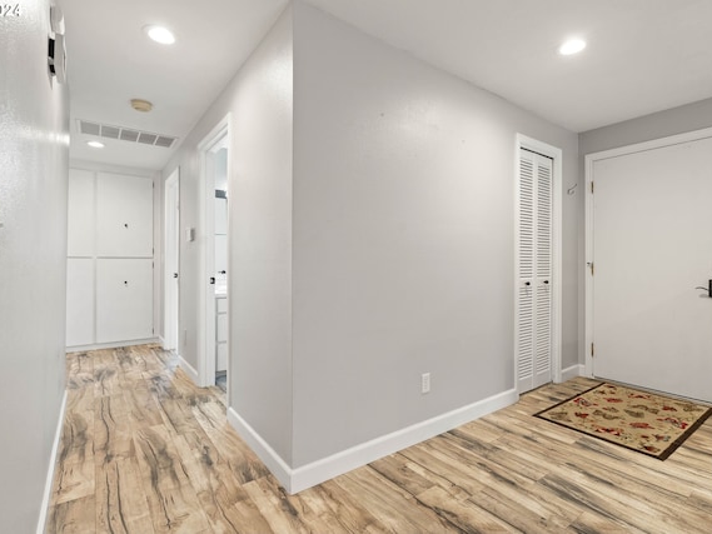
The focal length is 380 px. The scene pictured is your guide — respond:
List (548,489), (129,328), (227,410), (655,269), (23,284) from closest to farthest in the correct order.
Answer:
(23,284) < (548,489) < (227,410) < (655,269) < (129,328)

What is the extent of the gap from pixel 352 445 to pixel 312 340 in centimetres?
67

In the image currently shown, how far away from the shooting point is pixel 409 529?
1.67 meters

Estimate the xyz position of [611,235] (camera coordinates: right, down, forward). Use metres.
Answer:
(2.53, -0.31, 3.70)

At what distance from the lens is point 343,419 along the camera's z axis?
2.15 metres

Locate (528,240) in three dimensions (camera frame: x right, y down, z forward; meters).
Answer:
(1.57, -0.24, 3.42)

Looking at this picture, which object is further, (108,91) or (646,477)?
(108,91)

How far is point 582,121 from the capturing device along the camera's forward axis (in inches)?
143

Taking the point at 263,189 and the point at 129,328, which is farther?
the point at 129,328

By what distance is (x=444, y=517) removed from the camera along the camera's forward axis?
5.74 feet

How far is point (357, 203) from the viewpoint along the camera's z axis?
7.28 ft

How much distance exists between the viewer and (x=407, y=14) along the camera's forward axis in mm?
2088

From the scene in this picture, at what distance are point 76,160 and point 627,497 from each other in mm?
6479

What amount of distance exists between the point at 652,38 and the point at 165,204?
5239mm

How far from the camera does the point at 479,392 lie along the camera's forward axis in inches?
114

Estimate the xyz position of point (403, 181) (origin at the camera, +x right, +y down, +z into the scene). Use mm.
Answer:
(306, -543, 2428)

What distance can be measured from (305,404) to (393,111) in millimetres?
1799

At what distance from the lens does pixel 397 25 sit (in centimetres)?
218

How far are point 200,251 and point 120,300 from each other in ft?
8.57

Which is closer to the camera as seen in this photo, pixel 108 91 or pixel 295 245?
pixel 295 245

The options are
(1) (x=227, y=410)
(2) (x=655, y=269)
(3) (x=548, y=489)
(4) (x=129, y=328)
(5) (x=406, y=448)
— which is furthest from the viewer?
(4) (x=129, y=328)

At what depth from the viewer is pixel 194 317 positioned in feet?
12.3

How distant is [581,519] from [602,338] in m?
2.56
